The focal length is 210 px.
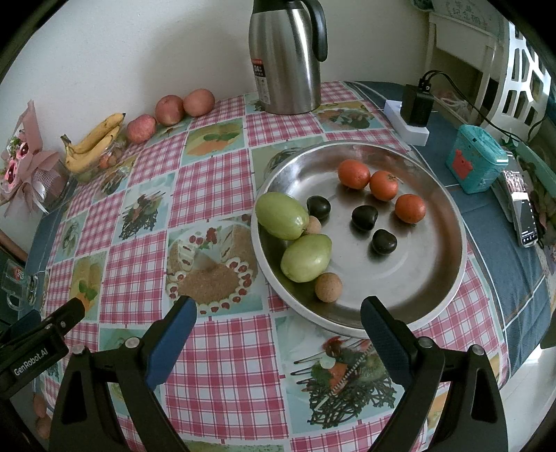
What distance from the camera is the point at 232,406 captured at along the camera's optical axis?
148 millimetres

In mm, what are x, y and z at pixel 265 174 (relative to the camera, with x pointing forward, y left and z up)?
(281, 16, 88)

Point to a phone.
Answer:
(523, 212)

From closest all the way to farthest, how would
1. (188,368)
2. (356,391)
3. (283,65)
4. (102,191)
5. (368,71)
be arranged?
(356,391), (188,368), (283,65), (102,191), (368,71)

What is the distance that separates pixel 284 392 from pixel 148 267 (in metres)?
0.22

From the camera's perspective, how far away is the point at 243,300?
0.20 metres

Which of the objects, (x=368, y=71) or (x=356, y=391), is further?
(x=368, y=71)

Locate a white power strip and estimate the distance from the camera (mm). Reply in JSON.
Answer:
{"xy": [409, 130], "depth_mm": 264}

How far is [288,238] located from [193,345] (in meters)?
0.14

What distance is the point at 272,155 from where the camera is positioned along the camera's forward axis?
29.9 centimetres

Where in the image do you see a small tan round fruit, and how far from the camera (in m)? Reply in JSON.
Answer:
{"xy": [327, 287], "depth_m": 0.178}

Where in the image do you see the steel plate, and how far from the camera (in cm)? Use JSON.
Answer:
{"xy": [417, 278], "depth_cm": 18.4}

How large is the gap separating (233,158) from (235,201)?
9.1 centimetres

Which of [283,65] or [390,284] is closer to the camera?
[390,284]

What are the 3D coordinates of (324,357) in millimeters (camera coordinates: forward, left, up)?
(165, -42, -105)

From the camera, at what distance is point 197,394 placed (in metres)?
0.16

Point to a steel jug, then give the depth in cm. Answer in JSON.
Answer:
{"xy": [285, 59], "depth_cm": 26.1}

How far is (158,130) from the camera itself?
0.43m

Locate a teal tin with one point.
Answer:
(474, 167)

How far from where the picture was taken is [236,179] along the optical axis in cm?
28.4

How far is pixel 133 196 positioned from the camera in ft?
1.02

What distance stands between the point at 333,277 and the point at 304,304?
3.6 centimetres

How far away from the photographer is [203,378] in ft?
0.54
